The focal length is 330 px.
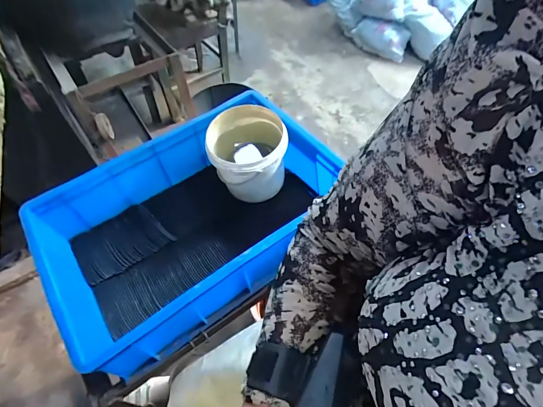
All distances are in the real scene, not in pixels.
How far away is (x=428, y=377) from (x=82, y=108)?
1.163m

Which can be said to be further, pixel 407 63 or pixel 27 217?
pixel 407 63

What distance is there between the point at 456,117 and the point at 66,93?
1.146 metres

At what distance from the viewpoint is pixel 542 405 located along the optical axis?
0.132 m

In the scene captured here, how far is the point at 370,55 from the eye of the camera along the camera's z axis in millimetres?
2404

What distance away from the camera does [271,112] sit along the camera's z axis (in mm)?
678

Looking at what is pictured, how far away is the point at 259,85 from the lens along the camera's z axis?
2069mm

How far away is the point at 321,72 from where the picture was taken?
2271mm

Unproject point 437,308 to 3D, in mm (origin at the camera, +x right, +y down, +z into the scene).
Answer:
(84, 54, 168)

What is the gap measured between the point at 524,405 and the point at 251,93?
70.1 centimetres

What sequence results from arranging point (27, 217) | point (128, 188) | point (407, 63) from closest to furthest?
1. point (27, 217)
2. point (128, 188)
3. point (407, 63)

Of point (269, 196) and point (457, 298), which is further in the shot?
point (269, 196)

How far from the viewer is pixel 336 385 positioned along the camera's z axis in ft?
0.767

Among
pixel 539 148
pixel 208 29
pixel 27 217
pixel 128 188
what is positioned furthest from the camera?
pixel 208 29

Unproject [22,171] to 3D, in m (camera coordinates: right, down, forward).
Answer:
(-0.831, -0.107, 1.100)

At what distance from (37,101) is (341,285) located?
1141 mm

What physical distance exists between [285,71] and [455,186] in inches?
91.52

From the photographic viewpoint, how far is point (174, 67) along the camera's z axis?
1.203 m

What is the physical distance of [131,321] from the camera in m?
0.595

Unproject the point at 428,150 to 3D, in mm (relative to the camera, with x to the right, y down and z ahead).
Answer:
(89, -30, 186)

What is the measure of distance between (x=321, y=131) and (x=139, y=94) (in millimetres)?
1015

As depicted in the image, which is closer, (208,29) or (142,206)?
(142,206)

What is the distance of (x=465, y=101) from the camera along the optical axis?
153 millimetres
